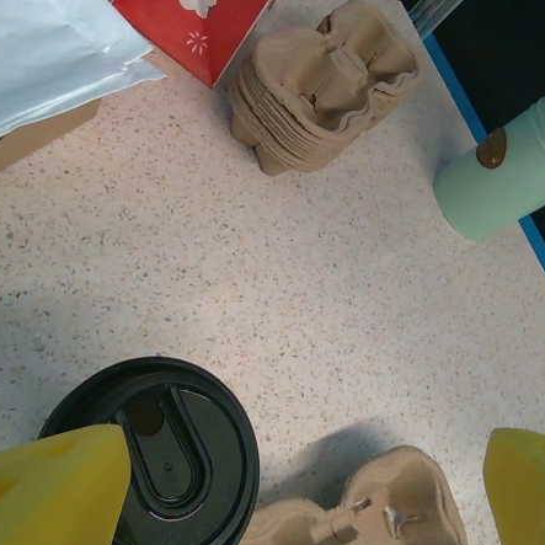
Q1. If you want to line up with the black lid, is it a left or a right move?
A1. left

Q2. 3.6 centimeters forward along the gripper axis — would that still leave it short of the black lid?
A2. yes

